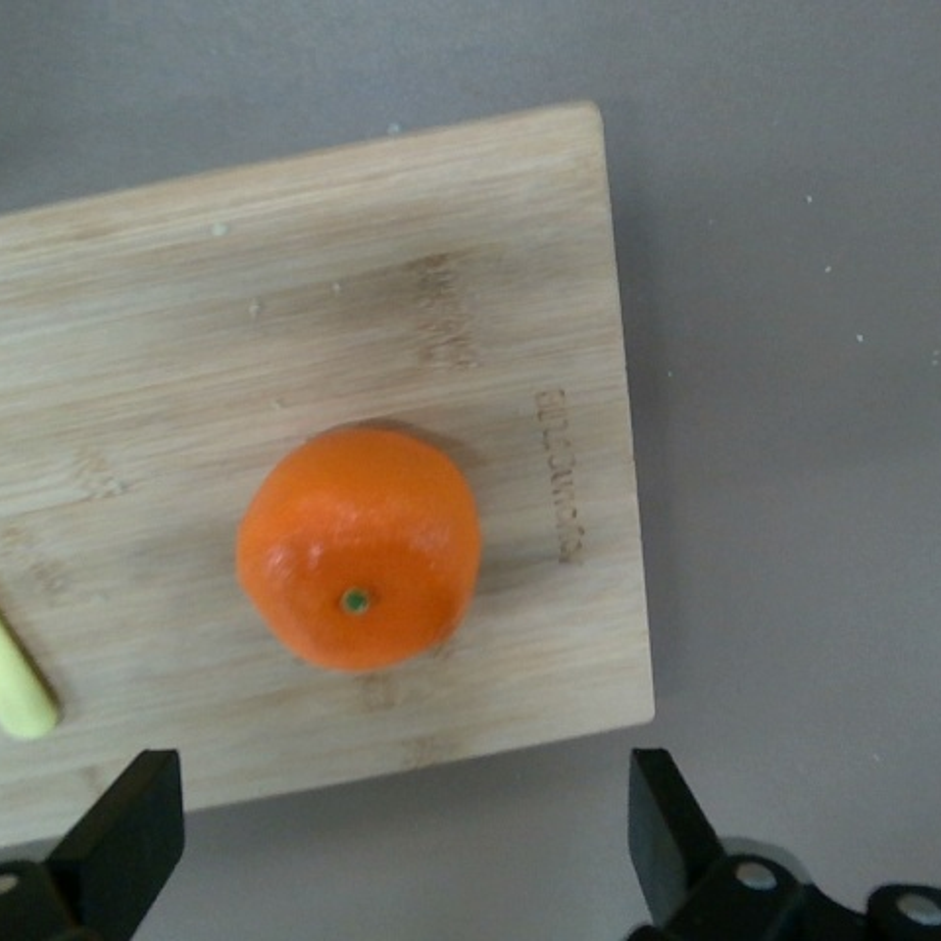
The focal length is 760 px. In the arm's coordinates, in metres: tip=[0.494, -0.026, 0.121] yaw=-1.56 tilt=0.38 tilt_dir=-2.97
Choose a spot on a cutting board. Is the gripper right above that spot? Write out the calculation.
Cutting board: pixel (99, 367)
Spot straight below the gripper: (404, 605)
Gap right in the image ≈ -0.092 m
Gap up in the image ≈ 0.056 m
Image right, in the arm's axes = (cos(yaw), sin(yaw)) = (cos(-1.56), sin(-1.56)) = (0.011, -1.000)
Image up, in the arm's axes = (-sin(yaw), cos(yaw)) = (1.000, 0.011)
Move = gap right · image right + gap up · image up = -0.092 · (0.011, -1.000) + 0.056 · (1.000, 0.011) = (0.055, 0.093) m
Target = tip + move = (0.494, -0.026) + (0.055, 0.093) = (0.549, 0.067) m
Length of the move = √(0.055² + 0.093²) = 0.108 m
Lined up (within 0.02 m)? 0.108 ≥ 0.02, so no
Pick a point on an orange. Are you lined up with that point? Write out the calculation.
Orange: pixel (359, 530)
Spot straight below the gripper: (404, 605)
Gap right in the image ≈ -0.011 m
Gap up in the image ≈ 0.024 m
Image right, in the arm's axes = (cos(yaw), sin(yaw)) = (cos(-1.56), sin(-1.56)) = (0.011, -1.000)
Image up, in the arm's axes = (-sin(yaw), cos(yaw)) = (1.000, 0.011)
Move = gap right · image right + gap up · image up = -0.011 · (0.011, -1.000) + 0.024 · (1.000, 0.011) = (0.024, 0.011) m
Target = tip + move = (0.494, -0.026) + (0.024, 0.011) = (0.518, -0.015) m
Length of the move = √(0.024² + 0.011²) = 0.026 m
Lined up (within 0.02 m)? 0.026 ≥ 0.02, so no
